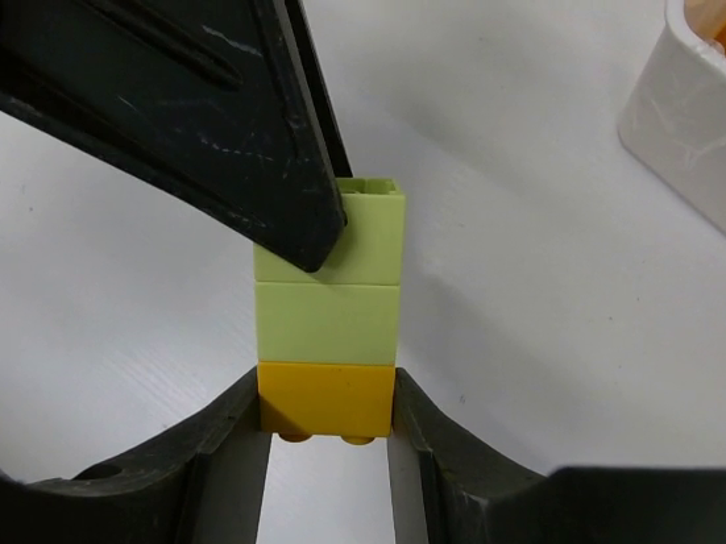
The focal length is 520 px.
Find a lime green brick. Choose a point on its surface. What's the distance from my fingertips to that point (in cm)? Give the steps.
Where the fingertips would meet: at (328, 378), depth ~ 14.9 cm
Lime green brick: at (306, 322), depth ~ 11.6 cm
Forward = object depth - fingertip depth = 11.6 - 14.9 = -3.3 cm
Right of the fingertips ~ -0.4 cm
Down from the fingertips ~ -1.7 cm
Total distance = sqrt(forward**2 + right**2 + down**2) = sqrt((-3.3)**2 + (-0.4)**2 + (-1.7)**2) = 3.7 cm
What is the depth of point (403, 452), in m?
0.092
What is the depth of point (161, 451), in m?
0.085
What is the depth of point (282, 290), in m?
0.114
